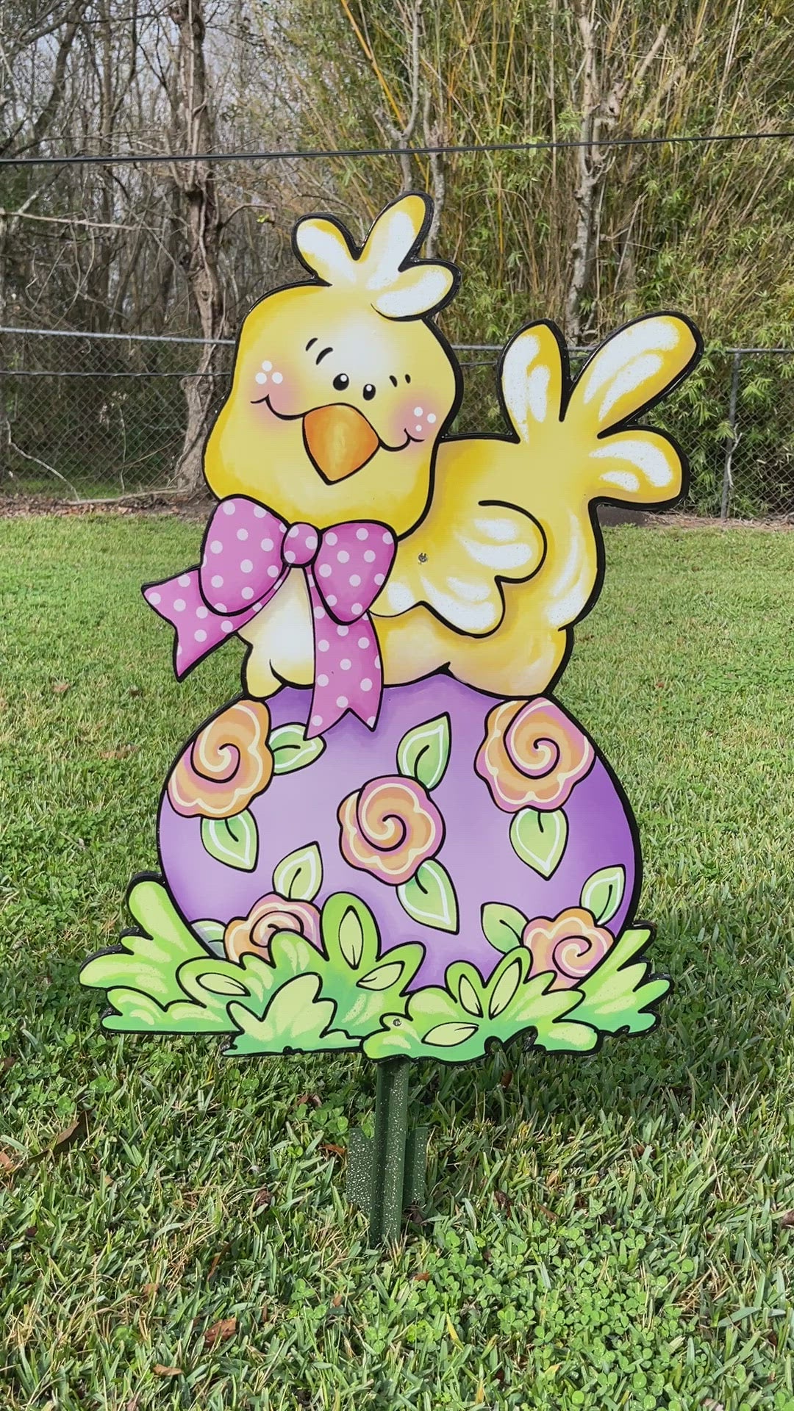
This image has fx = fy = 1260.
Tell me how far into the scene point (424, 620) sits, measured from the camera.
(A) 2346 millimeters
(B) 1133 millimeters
B
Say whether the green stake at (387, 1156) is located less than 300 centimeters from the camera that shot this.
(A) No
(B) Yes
B
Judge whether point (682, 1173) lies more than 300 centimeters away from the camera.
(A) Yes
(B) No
B
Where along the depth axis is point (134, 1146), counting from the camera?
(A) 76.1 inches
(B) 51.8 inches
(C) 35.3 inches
B
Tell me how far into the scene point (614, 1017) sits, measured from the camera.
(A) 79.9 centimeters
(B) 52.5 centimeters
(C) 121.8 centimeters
C
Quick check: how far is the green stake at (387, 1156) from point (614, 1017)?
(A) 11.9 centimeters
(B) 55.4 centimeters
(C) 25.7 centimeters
C
